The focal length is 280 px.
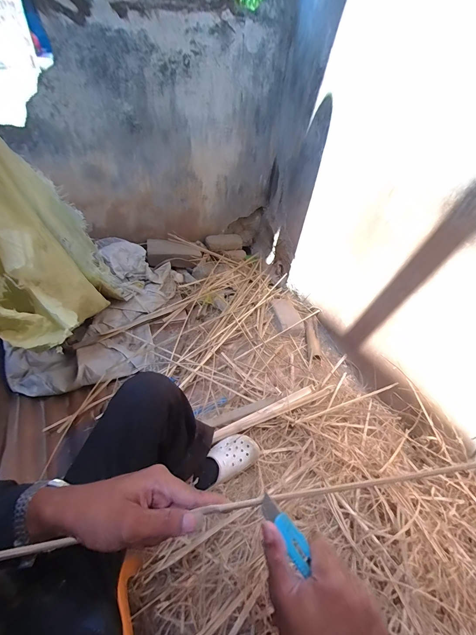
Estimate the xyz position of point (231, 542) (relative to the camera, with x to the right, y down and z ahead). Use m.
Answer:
(-0.014, 0.545, 0.672)

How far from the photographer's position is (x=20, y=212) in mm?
617

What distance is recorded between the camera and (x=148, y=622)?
0.590 m

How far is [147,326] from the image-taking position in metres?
1.169

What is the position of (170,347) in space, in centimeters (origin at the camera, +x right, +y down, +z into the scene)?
(-27.8, 12.5, 115.7)

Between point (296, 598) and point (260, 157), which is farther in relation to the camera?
point (260, 157)

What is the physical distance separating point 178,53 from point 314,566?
4.763 feet

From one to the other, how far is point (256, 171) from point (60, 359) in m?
1.236

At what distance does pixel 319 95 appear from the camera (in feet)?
3.305

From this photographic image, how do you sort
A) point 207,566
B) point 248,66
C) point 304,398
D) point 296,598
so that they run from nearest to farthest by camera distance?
point 296,598 < point 207,566 < point 304,398 < point 248,66

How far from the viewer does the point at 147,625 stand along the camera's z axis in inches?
23.11

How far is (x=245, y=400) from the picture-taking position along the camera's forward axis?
96.6 centimetres

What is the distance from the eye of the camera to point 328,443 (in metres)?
0.826

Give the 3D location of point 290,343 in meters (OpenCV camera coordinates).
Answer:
(0.233, 0.116, 1.232)

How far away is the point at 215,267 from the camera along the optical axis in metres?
1.481

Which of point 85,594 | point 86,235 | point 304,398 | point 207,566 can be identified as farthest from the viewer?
point 304,398

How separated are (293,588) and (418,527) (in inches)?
25.00

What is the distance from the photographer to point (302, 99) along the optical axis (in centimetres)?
111.0

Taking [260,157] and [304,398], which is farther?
[260,157]

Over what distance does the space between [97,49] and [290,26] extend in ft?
2.288

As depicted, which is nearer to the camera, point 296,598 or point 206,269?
point 296,598

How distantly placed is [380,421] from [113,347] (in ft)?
3.241

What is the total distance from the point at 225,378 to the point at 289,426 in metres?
0.292
